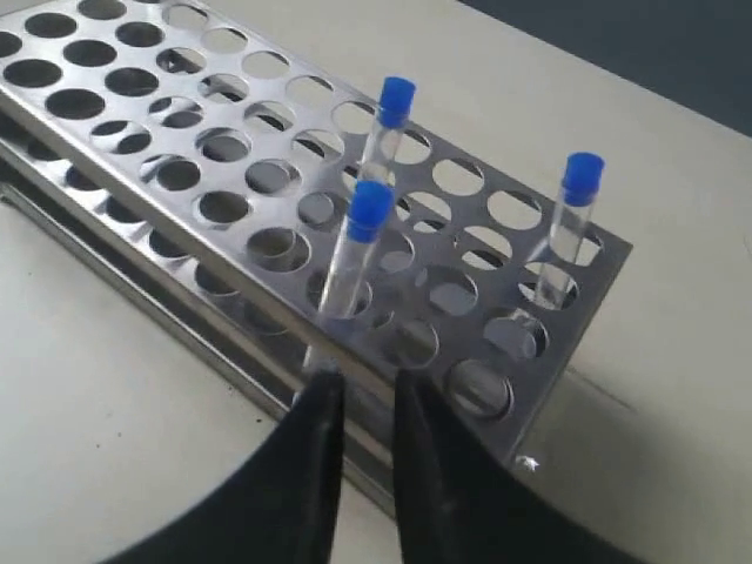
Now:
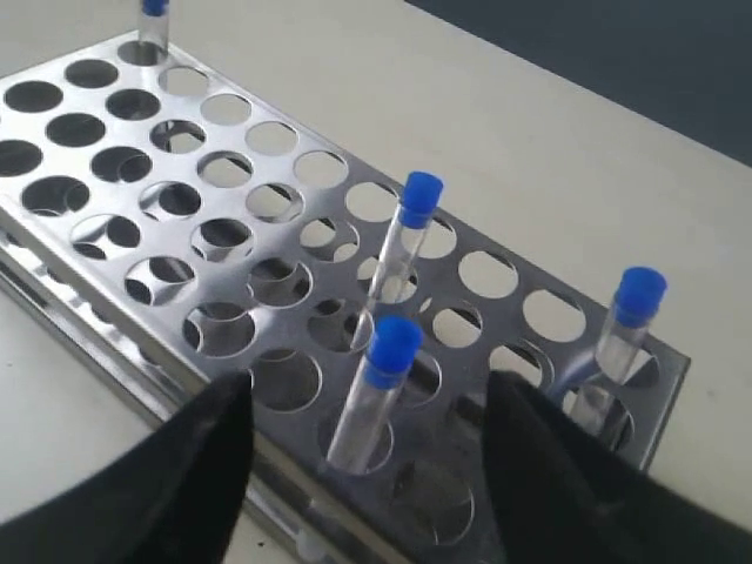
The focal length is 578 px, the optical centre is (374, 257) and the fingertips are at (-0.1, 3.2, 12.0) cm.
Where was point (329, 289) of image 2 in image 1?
[318, 185]
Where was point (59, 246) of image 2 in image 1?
[80, 142]
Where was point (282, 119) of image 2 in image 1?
[275, 49]
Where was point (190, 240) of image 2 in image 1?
[195, 142]
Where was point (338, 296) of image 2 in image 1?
[326, 191]
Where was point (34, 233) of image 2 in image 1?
[58, 131]
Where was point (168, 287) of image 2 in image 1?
[176, 178]
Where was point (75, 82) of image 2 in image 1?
[87, 15]
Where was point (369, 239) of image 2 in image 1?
[353, 148]
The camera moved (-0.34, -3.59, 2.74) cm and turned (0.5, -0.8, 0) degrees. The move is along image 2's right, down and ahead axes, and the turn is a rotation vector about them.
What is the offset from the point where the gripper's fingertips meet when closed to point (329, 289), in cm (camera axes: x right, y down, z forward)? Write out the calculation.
Match in image 1: (318, 185)
Lens distortion: small
Without the rotation = (318, 185) rotated by (-0.5, 0.8, 0) degrees = (326, 190)
Disparity in y = 190 - 289 = -99 px
Pixels from centre = 190 - 257 = -67 px
Depth = (focal length * move down - pixels from centre * move ahead) / disparity = (578 * (-3.59) - (-67) * 2.74) / (-99) = (-2075.02 - (-183.58)) / (-99) = -1891.44 / (-99) = 19.1 cm
Right of the camera = (x - centre x) * depth / focal length = (329 - 374) * 19.1 / 578 = -1.5 cm
Down from the camera = (y - centre y) * depth / focal length = (289 - 257) * 19.1 / 578 = 1.1 cm
Offset = (right, down, depth) - fingertips = (-1.5, 1.1, 19.1) - (-0.1, 3.2, 12.0) = (-1.4, -2.1, 7.1) cm
If I closed now, would that point be between the fingertips? no
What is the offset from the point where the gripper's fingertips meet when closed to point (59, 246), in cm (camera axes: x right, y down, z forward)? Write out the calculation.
Match in image 1: (80, 142)
Lens distortion: small
Without the rotation = (80, 142) rotated by (-0.5, 0.8, 0) degrees = (91, 148)
Disparity in y = 148 - 246 = -98 px
Pixels from centre = 148 - 257 = -109 px
Depth = (focal length * move down - pixels from centre * move ahead) / disparity = (578 * (-3.59) - (-109) * 2.74) / (-98) = (-2075.02 - (-298.66)) / (-98) = -1776.36 / (-98) = 18.1 cm
Right of the camera = (x - centre x) * depth / focal length = (59 - 374) * 18.1 / 578 = -9.9 cm
Down from the camera = (y - centre y) * depth / focal length = (246 - 257) * 18.1 / 578 = -0.3 cm
Offset = (right, down, depth) - fingertips = (-9.9, -0.3, 18.1) - (-0.1, 3.2, 12.0) = (-9.8, -3.5, 6.1) cm
If I closed now, would that point be between the fingertips? no
